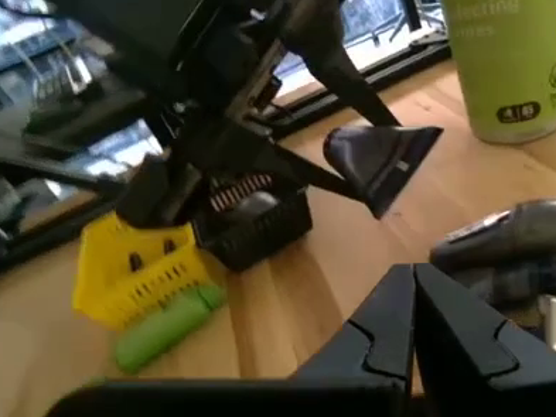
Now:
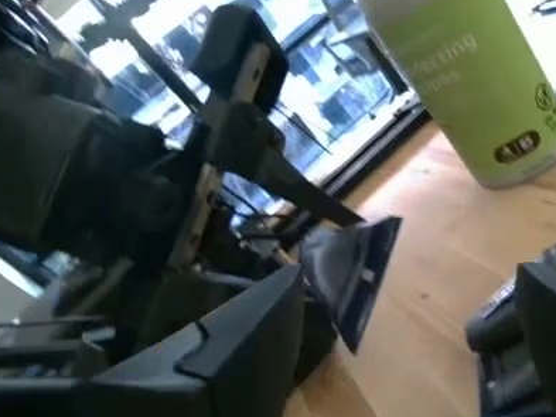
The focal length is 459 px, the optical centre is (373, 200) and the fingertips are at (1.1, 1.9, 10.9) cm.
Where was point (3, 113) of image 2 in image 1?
out of view
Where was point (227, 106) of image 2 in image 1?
out of view
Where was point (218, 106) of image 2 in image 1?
out of view
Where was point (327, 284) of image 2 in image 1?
[355, 169]
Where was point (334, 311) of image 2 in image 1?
[364, 188]
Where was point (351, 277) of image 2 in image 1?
[387, 164]
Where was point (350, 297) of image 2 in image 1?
[382, 180]
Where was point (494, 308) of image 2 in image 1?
[460, 238]
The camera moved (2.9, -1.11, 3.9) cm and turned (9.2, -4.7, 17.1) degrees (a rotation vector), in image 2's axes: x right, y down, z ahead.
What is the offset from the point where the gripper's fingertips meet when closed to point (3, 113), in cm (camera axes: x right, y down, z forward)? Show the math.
Match in image 1: out of view, so can't triangulate
Depth by eye ≈ 13.8 cm
Right of the camera ≈ -11.3 cm
Down from the camera ≈ -2.7 cm
Offset = (right, down, depth) - fingertips = (-11.3, -2.7, 13.8) - (1.1, 1.9, 10.9) = (-12.4, -4.6, 2.9) cm
Would closing now pinch that exact spot? no
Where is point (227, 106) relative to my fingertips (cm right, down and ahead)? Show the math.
Match in image 1: out of view, so can't triangulate
Depth by eye ≈ 18.7 cm
Right of the camera = (x - centre x) * depth / focal length = (227 - 373) * 18.7 / 459 = -5.9 cm
Down from the camera = (y - centre y) * depth / focal length = (106 - 200) * 18.7 / 459 = -3.8 cm
Offset = (right, down, depth) - fingertips = (-5.9, -3.8, 18.7) - (1.1, 1.9, 10.9) = (-7.0, -5.7, 7.8) cm
Would closing now pinch that exact spot? no
